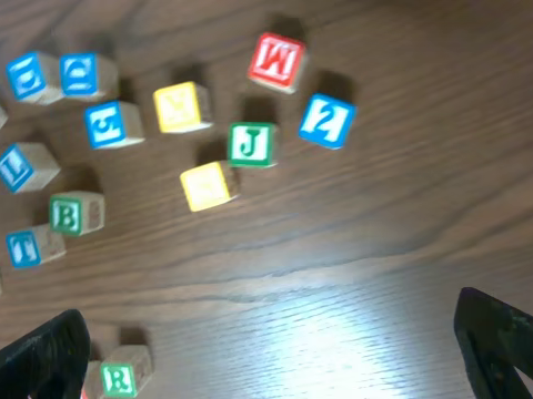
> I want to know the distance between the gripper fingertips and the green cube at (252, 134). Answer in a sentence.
From the fingertips, the distance to the green cube at (252, 134) comes to 173 mm.
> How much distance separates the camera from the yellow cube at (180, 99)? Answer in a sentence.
From where the picture was taken, the yellow cube at (180, 99) is about 256 mm away.
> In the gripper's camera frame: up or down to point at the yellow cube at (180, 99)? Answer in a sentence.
Judging by the wrist camera, the tool tip reaches alignment with the yellow cube at (180, 99) by moving up.
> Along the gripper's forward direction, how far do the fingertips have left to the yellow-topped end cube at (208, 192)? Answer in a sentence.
In the gripper's forward direction, the gap from the tips to the yellow-topped end cube at (208, 192) measures 168 mm.
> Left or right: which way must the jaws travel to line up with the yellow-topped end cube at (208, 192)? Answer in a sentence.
From the hand's current position, the yellow-topped end cube at (208, 192) is to the left.
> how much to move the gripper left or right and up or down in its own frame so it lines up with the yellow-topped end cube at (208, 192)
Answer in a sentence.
To center the yellow-topped end cube at (208, 192) on the tool axis, the gripper moves 39 mm left and 34 mm down.
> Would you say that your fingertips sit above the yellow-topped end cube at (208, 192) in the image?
No.
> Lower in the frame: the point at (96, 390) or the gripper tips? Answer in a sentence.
In the frame, the point at (96, 390) appears lower than the gripper tips.
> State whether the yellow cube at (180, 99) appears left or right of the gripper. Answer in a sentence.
Compared with the jaws, the yellow cube at (180, 99) is off to the left.
